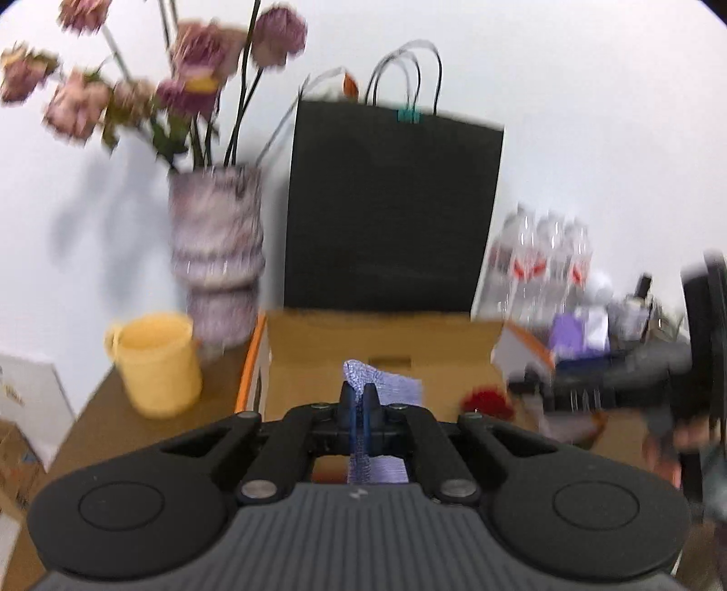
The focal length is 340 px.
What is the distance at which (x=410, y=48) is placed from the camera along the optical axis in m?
0.386

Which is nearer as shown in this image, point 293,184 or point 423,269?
point 293,184

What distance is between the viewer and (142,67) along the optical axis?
0.336 metres

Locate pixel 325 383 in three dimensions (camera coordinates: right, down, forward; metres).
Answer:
(-0.042, 0.089, 0.385)

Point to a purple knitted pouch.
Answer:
(386,390)

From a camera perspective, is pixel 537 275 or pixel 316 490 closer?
pixel 316 490

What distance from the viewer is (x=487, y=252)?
1.793ft

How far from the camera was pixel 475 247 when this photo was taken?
0.406 m

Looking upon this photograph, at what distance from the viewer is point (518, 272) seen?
0.498 metres

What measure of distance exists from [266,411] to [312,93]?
0.408m

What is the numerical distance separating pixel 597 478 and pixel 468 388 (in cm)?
36.4

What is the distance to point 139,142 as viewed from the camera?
392mm

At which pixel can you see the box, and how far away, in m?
[376,345], 0.418 m

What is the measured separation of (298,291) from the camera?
40.6 centimetres

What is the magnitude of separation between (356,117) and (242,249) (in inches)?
7.99

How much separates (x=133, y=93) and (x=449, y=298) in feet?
1.514

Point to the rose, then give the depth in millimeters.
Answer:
(486,402), 333 millimeters

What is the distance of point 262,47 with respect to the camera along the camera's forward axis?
242 millimetres

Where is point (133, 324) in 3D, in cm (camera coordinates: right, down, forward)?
(-25.7, 2.0, 32.0)
